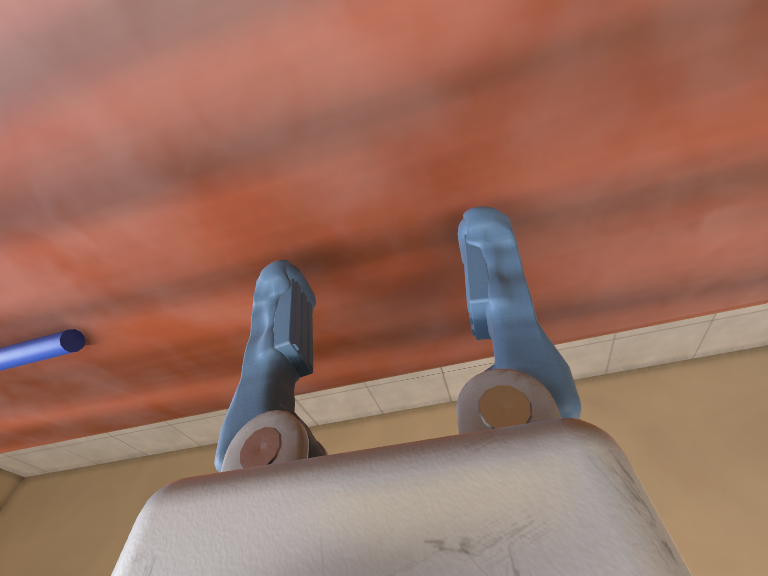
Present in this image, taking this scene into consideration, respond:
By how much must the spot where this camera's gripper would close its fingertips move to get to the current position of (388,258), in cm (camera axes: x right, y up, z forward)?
(0.3, 0.3, 2.8)

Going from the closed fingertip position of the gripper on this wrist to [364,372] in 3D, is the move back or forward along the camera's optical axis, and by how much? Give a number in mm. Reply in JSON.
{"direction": "forward", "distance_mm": 84}

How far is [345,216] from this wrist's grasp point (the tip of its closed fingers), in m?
0.027

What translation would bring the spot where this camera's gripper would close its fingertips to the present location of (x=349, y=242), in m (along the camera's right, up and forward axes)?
(-0.014, 0.010, 0.022)

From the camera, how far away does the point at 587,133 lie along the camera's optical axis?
0.117 meters

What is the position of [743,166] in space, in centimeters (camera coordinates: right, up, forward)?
(13.5, 4.6, 12.7)

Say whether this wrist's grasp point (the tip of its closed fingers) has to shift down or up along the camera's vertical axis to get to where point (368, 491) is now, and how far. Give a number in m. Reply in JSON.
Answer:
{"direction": "down", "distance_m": 0.036}

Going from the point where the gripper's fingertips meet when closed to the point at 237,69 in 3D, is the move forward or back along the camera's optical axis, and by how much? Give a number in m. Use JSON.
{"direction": "back", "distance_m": 0.020}

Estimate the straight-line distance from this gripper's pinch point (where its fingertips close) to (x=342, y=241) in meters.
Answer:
0.029

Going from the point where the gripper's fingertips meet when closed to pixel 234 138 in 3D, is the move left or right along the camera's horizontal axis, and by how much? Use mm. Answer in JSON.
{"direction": "left", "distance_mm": 50}

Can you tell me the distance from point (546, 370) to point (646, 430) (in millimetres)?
1689

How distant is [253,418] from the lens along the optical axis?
7.7cm

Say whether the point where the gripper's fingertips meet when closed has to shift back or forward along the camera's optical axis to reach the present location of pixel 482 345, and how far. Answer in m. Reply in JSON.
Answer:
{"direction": "forward", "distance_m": 0.070}

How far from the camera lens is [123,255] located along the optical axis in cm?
14.5

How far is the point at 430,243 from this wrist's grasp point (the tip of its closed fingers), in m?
0.033

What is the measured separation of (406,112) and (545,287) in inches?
4.17

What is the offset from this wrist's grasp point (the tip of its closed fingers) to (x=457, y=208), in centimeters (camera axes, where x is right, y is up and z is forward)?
(3.0, 2.2, 1.2)

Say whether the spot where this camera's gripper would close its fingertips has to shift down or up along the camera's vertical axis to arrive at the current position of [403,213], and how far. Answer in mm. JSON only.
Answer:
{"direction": "up", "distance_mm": 20}

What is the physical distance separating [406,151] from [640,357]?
1.754 meters

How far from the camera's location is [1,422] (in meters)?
0.233
